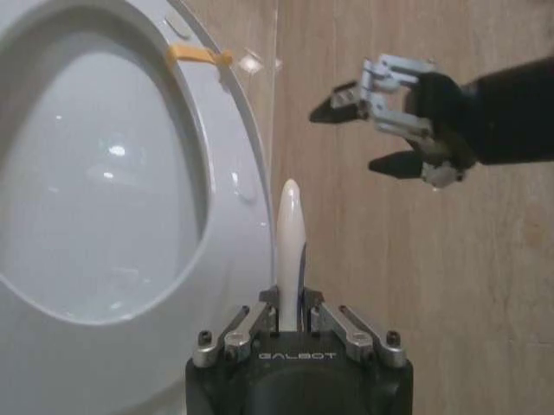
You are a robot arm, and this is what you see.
**Determine whether the toilet brush near [289, 225] is located at a distance greater than 300 mm from the camera.**
No

**In the actual world, the seat near [234, 217] is how far from the toilet brush near [289, 225] in mm?**
154 mm

**camera to the seat near [234, 217] distance pls
Use mm.**
330 mm

**Which is nearer to us in this shot, point [359, 153] or point [262, 262]?**
Point [262, 262]

